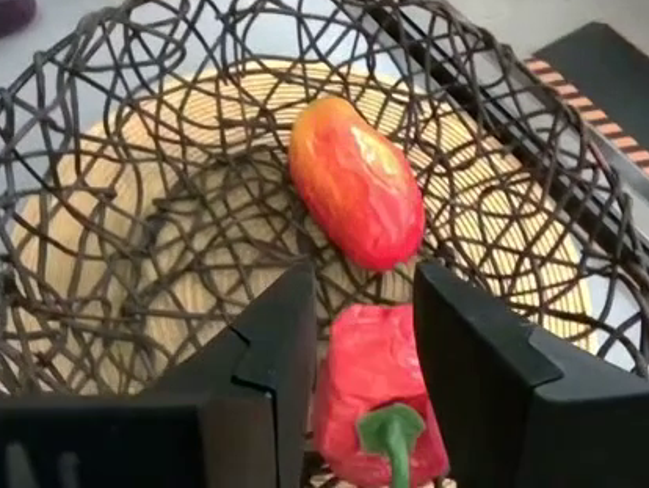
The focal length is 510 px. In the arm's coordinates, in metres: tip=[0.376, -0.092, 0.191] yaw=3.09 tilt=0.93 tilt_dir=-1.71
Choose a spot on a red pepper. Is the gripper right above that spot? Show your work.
Red pepper: at (367, 371)
Where the gripper would land: (302, 429)
Offset right in the picture ≈ 0.020 m
Offset up in the picture ≈ 0.011 m
Picture right, in the arm's axes = (cos(yaw), sin(yaw)) = (cos(3.09), sin(3.09)) = (-0.999, 0.052)
Picture up, in the arm's axes = (-sin(yaw), cos(yaw)) = (-0.052, -0.999)
Move = offset right × picture right + offset up × picture up = 0.020 × (-0.999, 0.052) + 0.011 × (-0.052, -0.999) = (-0.021, -0.010) m
Target = tip + move = (0.376, -0.092) + (-0.021, -0.010) = (0.355, -0.102) m
Length of the move = √((-0.021)² + (-0.010)²) = 0.023 m
Lined up (within 0.02 m)? 0.023 ≥ 0.02, so no
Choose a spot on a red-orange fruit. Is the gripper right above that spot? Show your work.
Red-orange fruit: at (355, 181)
Where the gripper would land: (302, 429)
Offset right in the picture ≈ 0.022 m
Offset up in the picture ≈ 0.119 m
Picture right, in the arm's axes = (cos(yaw), sin(yaw)) = (cos(3.09), sin(3.09)) = (-0.999, 0.052)
Picture up, in the arm's axes = (-sin(yaw), cos(yaw)) = (-0.052, -0.999)
Move = offset right × picture right + offset up × picture up = 0.022 × (-0.999, 0.052) + 0.119 × (-0.052, -0.999) = (-0.028, -0.118) m
Target = tip + move = (0.376, -0.092) + (-0.028, -0.118) = (0.348, -0.210) m
Length of the move = √((-0.028)² + (-0.118)²) = 0.121 m
Lined up (within 0.02 m)? 0.121 ≥ 0.02, so no
